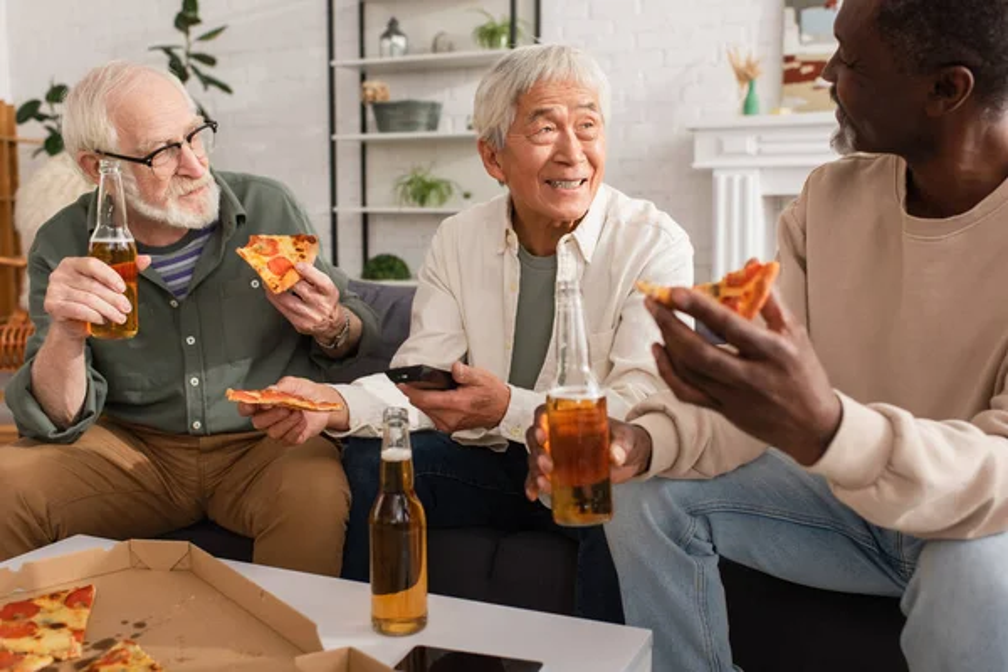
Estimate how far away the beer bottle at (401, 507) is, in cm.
131.8
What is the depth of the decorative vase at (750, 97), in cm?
490.0
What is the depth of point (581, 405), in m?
1.312
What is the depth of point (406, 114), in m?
5.613
